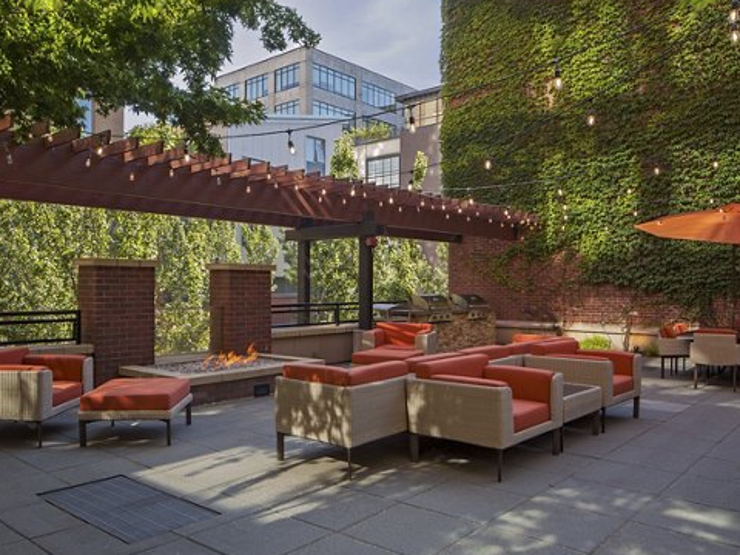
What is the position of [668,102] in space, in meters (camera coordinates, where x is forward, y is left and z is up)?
(13.33, -6.37, 3.74)

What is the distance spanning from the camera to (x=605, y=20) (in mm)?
14335

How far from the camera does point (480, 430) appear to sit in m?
4.76

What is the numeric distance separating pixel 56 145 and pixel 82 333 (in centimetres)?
241

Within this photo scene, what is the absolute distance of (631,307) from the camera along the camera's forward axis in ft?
45.6

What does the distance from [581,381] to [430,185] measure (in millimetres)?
21029

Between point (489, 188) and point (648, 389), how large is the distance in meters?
8.23

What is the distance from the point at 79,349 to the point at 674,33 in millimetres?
13206

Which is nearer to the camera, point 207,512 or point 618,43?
point 207,512

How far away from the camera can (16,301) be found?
14005 millimetres

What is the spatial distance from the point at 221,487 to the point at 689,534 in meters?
3.04

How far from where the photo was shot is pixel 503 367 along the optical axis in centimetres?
577

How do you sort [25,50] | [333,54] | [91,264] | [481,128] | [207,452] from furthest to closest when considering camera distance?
1. [333,54]
2. [481,128]
3. [91,264]
4. [207,452]
5. [25,50]

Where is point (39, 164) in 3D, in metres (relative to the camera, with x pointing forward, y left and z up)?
(6.92, 3.84, 1.32)

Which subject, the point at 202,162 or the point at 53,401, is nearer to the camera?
the point at 53,401

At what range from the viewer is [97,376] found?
769 cm

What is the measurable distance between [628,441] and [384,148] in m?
24.3

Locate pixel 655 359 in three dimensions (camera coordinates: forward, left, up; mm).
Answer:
(12513, -5775, -1673)

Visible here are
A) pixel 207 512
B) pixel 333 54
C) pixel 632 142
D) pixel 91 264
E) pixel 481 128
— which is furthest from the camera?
pixel 333 54

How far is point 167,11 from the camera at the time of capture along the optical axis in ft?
17.6

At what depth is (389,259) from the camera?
2176cm

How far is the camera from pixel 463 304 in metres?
14.4

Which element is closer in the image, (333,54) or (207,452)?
(207,452)
